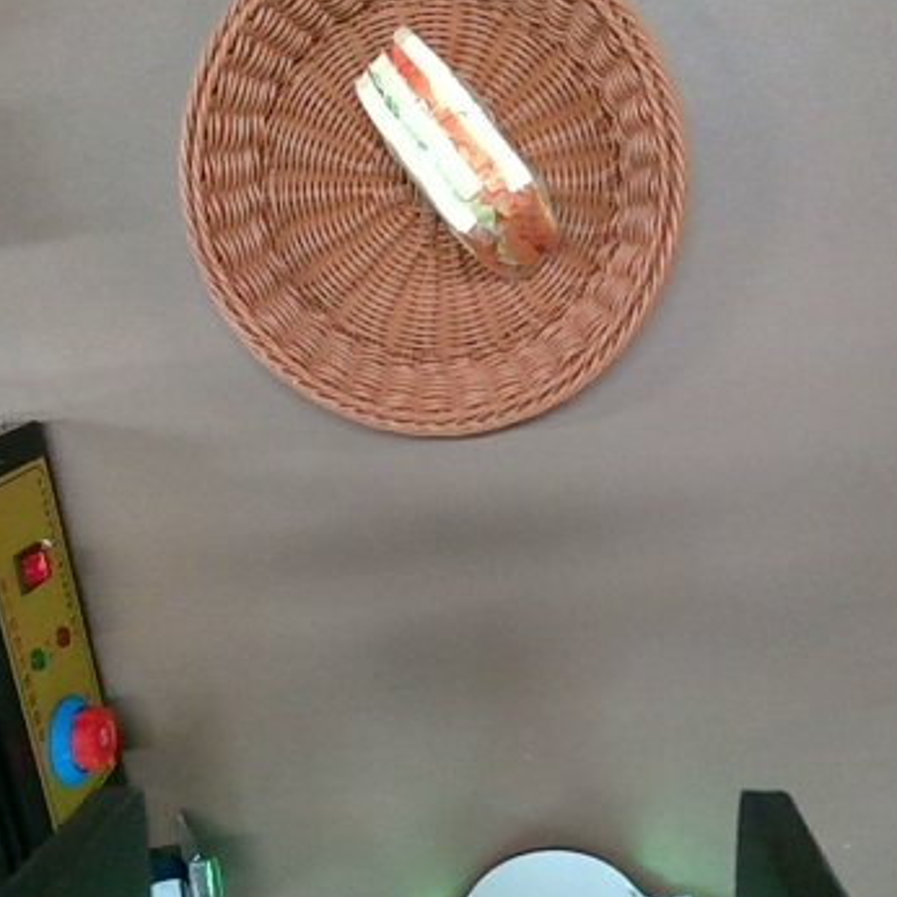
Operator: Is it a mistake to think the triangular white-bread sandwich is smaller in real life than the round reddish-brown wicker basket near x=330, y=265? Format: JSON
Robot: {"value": "no"}
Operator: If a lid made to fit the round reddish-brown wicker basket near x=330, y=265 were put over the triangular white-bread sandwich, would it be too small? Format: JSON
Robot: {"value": "no"}
